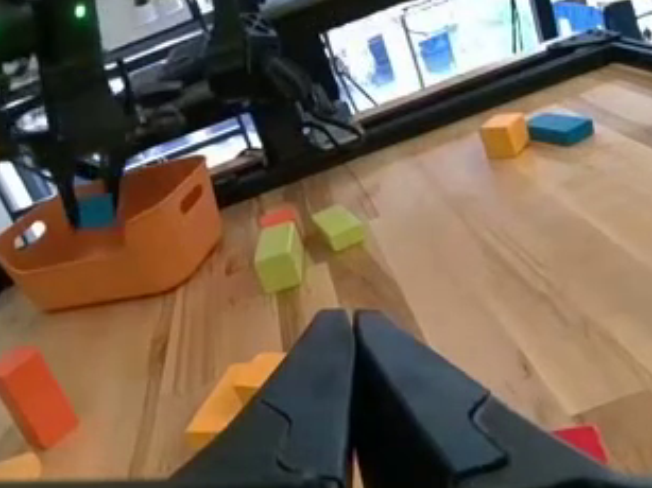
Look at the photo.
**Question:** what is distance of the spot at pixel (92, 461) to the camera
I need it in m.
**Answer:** Approx. 0.416 m.

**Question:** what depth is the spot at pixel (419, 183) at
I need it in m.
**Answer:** Approx. 0.638 m.

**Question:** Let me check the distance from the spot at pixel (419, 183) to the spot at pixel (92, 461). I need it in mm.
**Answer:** Approx. 369 mm.

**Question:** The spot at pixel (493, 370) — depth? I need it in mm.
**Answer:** Approx. 376 mm.

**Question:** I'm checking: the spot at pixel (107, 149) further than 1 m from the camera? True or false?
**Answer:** False.

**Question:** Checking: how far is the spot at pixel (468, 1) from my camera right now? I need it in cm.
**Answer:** Approx. 311.5 cm.

